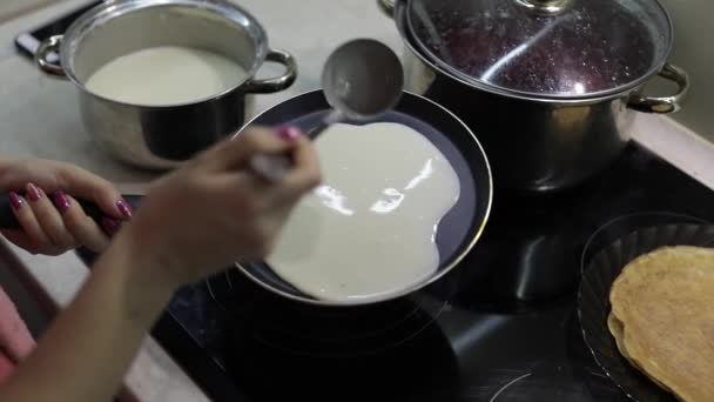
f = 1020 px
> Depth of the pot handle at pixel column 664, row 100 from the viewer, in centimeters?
About 94.2 cm.
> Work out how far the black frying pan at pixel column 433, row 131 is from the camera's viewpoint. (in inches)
About 38.0 in.
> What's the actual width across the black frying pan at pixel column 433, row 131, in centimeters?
About 22.8 cm.
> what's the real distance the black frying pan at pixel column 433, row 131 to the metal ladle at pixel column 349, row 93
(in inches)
About 4.4 in.
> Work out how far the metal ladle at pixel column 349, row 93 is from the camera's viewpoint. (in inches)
About 35.2 in.
